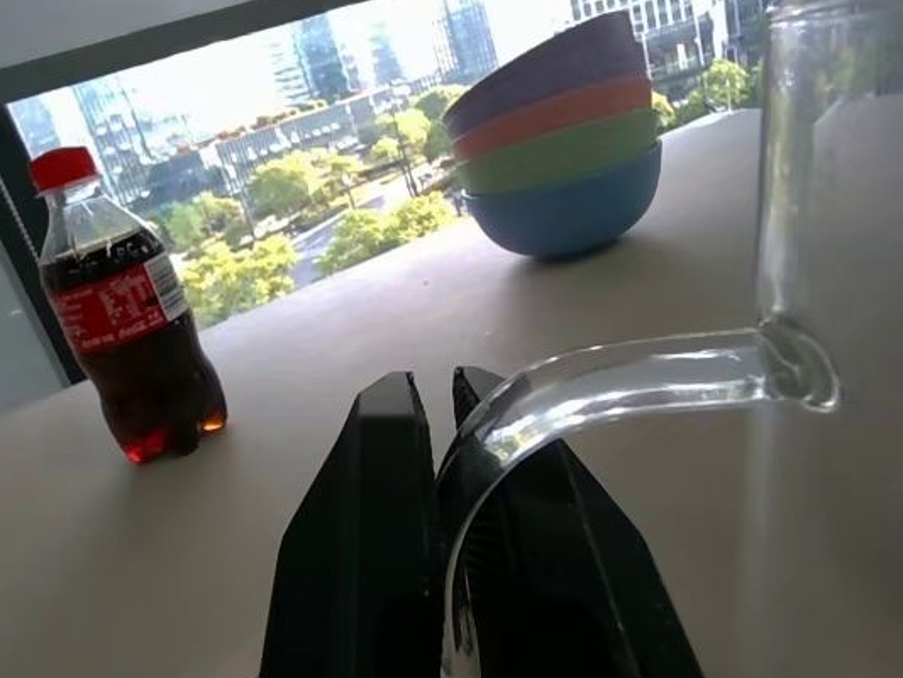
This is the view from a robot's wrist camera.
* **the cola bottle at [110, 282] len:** 0.151 m
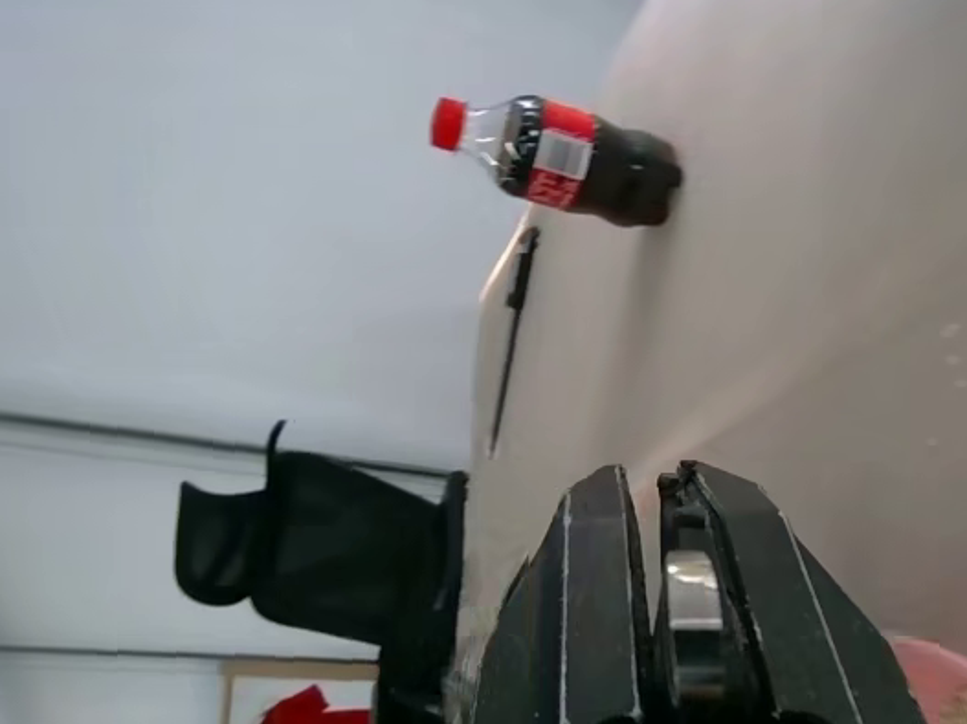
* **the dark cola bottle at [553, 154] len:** 0.151 m
